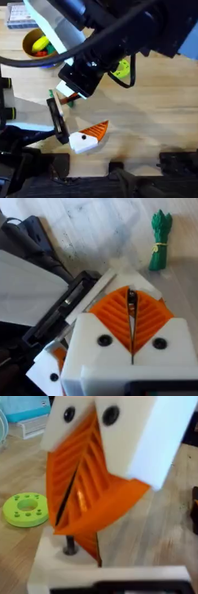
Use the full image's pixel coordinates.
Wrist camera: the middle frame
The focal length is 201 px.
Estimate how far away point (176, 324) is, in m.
0.136
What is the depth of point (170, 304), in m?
0.376
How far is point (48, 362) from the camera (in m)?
0.229
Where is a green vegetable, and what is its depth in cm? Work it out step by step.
Position in the image: (160, 239)
Opposite edges: (158, 270), (162, 211)
Size in pixels = sqrt((162 - 158)**2 + (270 - 211)**2) = 59 px
Actual size ~ 9.8 cm
Depth = focal length * actual size / size in pixels = 201 * 9.8 / 59 = 33.4 cm
